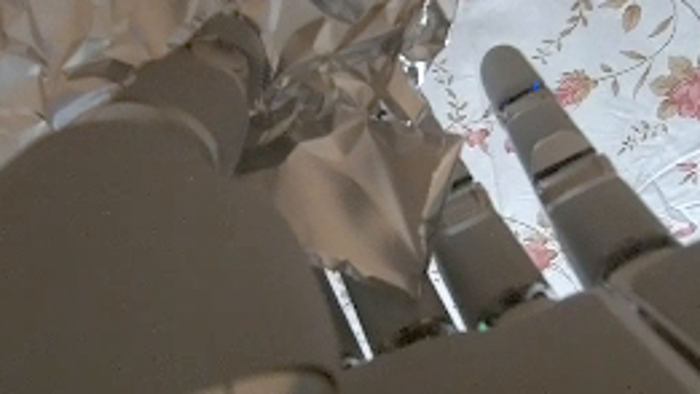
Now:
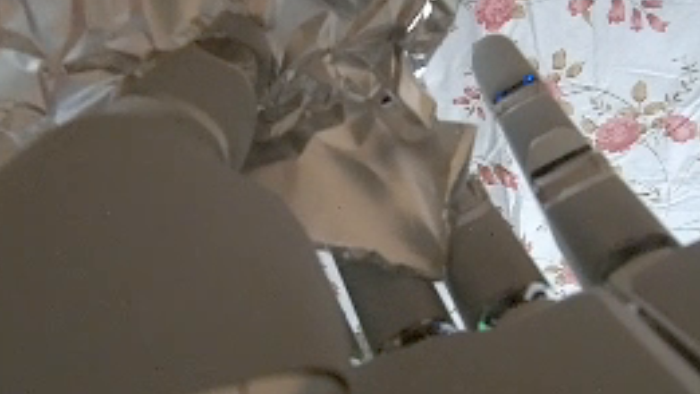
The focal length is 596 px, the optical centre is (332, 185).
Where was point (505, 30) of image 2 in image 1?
hidden
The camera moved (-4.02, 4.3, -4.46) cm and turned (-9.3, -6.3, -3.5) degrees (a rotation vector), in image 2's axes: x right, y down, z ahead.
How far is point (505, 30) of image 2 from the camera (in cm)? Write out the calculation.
In image 1: hidden, so can't triangulate
Estimated depth ~ 68.5 cm
